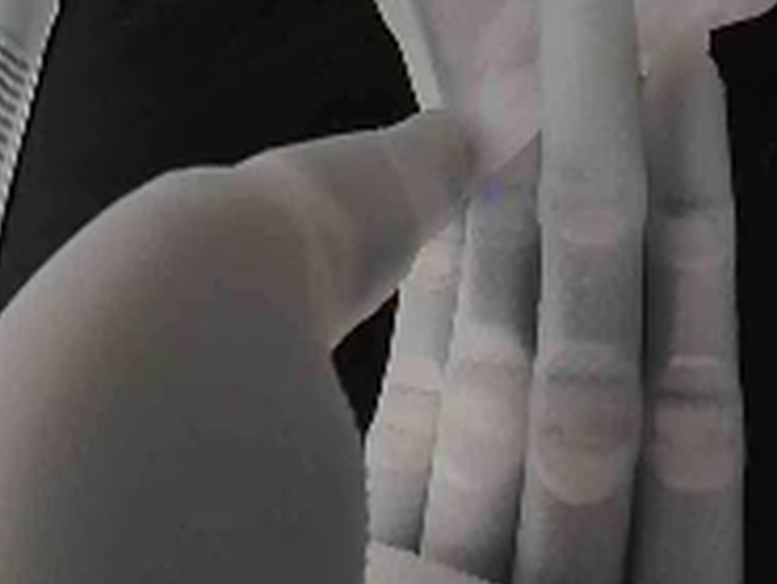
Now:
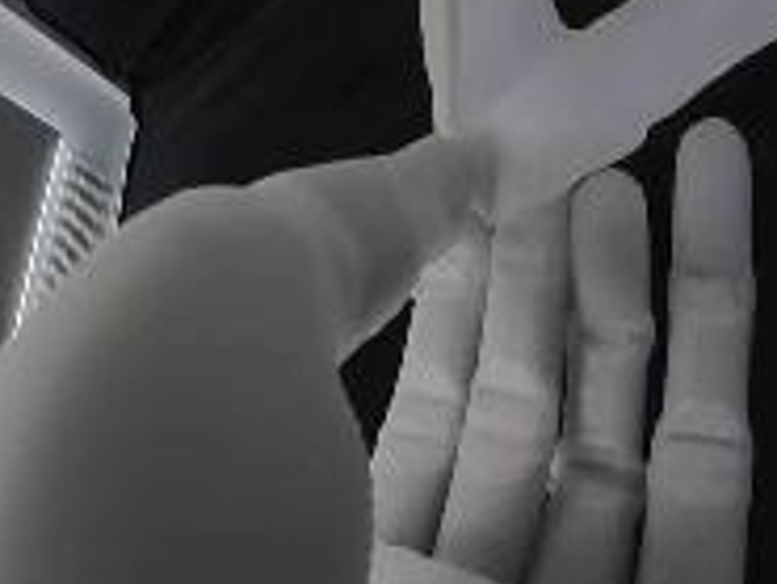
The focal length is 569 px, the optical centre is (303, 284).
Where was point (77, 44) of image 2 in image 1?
out of view
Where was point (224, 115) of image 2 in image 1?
[146, 5]
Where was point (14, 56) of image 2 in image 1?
out of view
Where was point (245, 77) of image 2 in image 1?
out of view
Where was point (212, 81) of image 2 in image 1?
out of view
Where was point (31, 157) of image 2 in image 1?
out of view
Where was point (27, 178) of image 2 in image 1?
out of view
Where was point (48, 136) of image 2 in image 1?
out of view
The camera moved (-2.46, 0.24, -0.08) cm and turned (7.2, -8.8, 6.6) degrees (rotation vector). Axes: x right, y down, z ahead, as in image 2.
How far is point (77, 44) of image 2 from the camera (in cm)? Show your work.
Match in image 1: out of view, so can't triangulate
Depth ≈ 149.4 cm
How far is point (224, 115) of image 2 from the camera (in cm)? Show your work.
Match in image 1: (146, 5)
Lens distortion: too large to triangulate
Depth ≈ 121.0 cm
